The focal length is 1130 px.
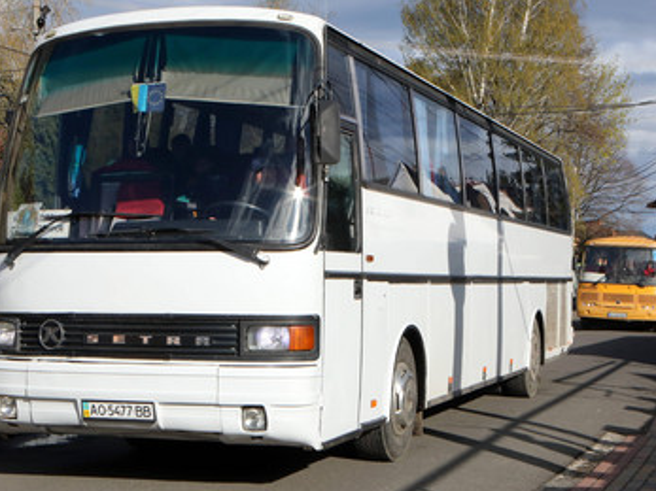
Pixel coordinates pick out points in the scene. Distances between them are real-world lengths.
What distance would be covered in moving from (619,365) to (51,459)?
569 inches

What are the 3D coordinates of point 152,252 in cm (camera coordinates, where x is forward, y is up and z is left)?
(752, -4, 118)

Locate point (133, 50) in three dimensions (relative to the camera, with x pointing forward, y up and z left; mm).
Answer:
(8116, 1416, 1409)

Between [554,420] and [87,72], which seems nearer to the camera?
[87,72]

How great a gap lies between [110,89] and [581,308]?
102 ft

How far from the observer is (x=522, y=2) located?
136 ft

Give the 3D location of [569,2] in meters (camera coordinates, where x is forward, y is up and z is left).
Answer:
(41.68, 8.89, -8.84)

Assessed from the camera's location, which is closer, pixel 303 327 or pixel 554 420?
pixel 303 327

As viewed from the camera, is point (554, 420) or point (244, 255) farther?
point (554, 420)

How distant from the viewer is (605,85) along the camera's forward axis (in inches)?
1718

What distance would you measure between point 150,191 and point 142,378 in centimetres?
128

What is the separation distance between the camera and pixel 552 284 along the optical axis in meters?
16.9

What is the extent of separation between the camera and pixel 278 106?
773cm

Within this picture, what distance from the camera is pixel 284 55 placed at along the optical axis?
25.8ft

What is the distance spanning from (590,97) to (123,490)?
1496 inches

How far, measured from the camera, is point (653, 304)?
36133 millimetres

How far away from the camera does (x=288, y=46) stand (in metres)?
7.90

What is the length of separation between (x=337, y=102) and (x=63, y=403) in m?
2.80

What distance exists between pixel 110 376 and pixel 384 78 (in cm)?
371

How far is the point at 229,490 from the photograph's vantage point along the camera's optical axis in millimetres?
8110

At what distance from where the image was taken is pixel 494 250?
43.1 ft
